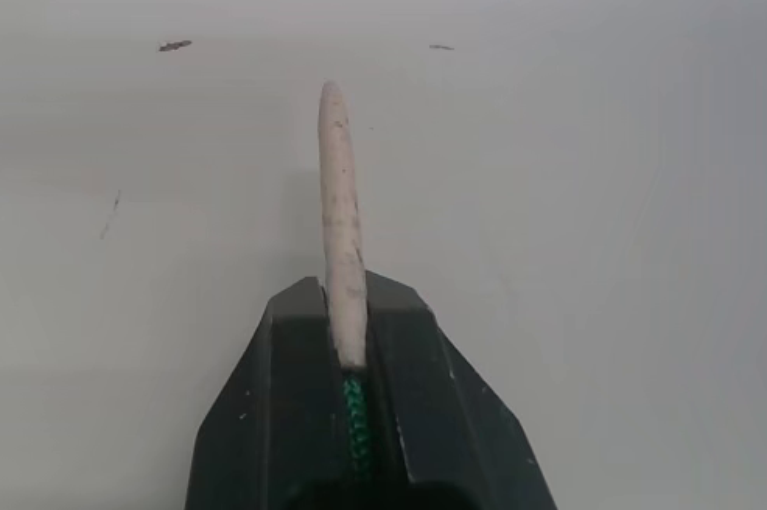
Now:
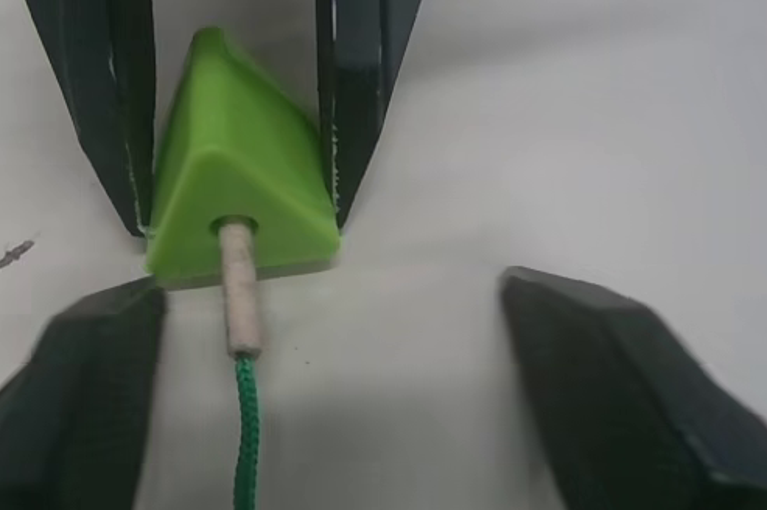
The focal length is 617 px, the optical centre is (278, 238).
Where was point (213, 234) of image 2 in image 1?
moved
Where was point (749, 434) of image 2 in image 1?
on the gripper
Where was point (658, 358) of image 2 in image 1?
on the gripper
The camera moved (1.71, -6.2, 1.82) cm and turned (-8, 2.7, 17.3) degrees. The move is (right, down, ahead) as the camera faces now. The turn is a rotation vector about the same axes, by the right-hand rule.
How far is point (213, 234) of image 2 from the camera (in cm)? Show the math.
Match in image 1: it moved, so can't triangulate
Depth by eye ≈ 9.5 cm
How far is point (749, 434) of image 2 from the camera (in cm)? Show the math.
Match in image 1: it moves with the camera, so can't triangulate
Depth by eye ≈ 6.0 cm
